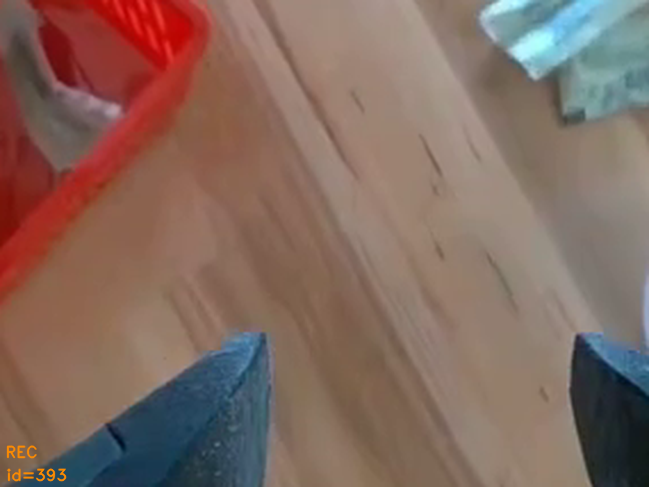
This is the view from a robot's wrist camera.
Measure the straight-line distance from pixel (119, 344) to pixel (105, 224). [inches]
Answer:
1.5 inches
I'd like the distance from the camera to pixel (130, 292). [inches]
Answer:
9.6 inches
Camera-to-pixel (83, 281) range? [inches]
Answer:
9.6 inches
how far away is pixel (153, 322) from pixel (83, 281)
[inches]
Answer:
1.0 inches
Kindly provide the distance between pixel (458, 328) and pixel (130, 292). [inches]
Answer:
4.2 inches
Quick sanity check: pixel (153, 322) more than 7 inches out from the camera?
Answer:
Yes
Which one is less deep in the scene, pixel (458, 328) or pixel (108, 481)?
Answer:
Pixel (108, 481)
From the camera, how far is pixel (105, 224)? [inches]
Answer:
9.6 inches
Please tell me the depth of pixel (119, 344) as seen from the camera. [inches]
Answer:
9.6 inches
